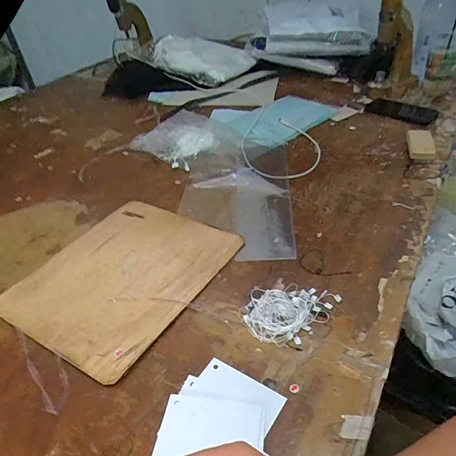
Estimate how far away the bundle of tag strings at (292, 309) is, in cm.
48.5
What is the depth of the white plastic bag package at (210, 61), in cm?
119.9
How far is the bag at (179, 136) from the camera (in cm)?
86.2
